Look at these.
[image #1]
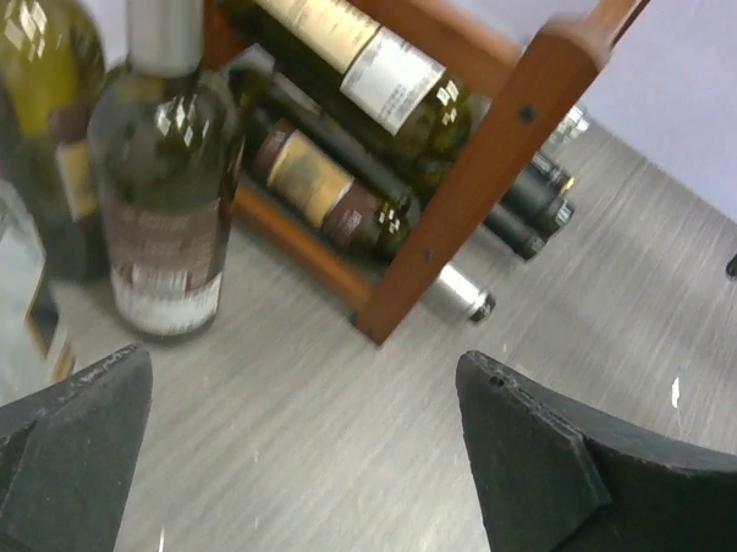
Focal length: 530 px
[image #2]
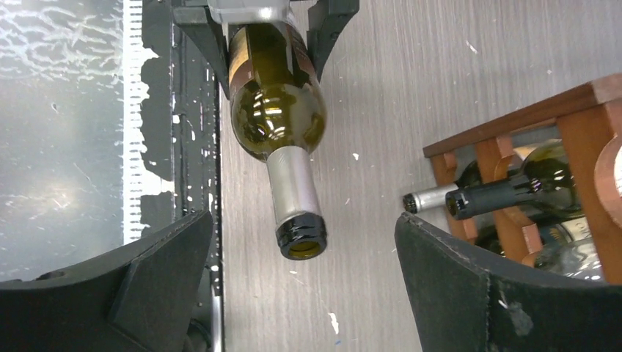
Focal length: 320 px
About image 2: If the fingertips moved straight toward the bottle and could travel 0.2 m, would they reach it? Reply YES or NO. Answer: YES
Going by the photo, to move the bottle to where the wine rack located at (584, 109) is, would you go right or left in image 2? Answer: right
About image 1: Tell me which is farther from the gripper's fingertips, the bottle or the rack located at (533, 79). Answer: rack
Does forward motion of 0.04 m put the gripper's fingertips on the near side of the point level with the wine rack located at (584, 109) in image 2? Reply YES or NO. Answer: YES
